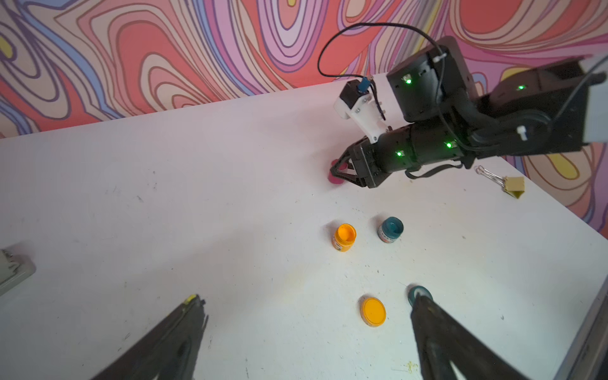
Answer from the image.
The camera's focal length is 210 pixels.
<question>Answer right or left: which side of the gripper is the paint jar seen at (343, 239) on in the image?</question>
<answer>Right.</answer>
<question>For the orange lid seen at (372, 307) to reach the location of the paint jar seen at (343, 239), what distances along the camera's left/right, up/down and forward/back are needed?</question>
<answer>3.3 centimeters to the left; 7.9 centimeters up; 4.0 centimeters forward.</answer>
